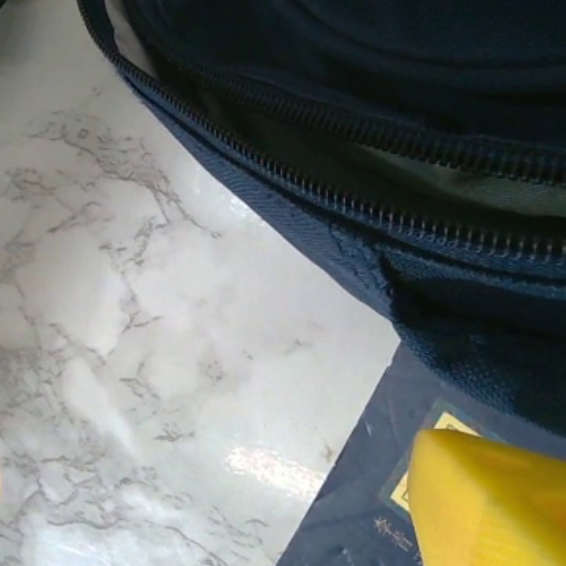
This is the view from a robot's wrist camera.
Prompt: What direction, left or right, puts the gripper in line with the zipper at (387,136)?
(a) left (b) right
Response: b

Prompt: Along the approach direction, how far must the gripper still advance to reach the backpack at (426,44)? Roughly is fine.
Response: 4 cm.

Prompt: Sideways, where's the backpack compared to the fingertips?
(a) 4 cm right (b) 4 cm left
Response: a

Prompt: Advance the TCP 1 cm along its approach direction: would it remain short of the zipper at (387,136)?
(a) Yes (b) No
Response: a

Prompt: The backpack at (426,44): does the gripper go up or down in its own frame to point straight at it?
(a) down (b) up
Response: b

